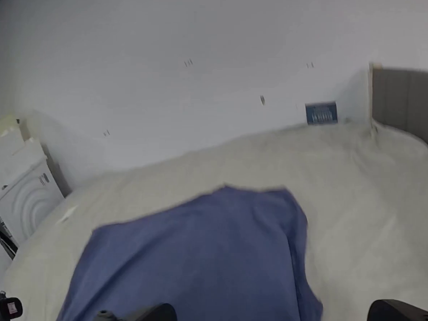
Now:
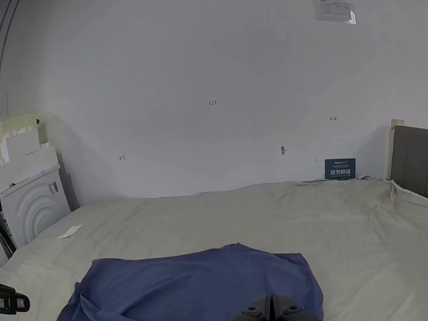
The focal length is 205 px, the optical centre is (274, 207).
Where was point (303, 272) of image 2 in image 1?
[287, 201]
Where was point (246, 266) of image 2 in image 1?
[234, 203]
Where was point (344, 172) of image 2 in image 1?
[325, 116]
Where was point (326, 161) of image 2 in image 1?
[307, 107]
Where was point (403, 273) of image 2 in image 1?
[384, 198]
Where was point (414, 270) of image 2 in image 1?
[396, 195]
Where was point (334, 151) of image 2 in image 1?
[313, 96]
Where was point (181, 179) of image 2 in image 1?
[167, 142]
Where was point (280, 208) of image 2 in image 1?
[264, 152]
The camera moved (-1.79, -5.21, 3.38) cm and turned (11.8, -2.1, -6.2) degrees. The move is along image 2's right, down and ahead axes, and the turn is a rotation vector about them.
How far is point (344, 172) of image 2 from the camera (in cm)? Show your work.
Match in image 1: (325, 116)
Lens distortion: too large to triangulate
Depth ≈ 107.4 cm
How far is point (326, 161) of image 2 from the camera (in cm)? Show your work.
Match in image 1: (307, 107)
Lens distortion: too large to triangulate
Depth ≈ 105.3 cm
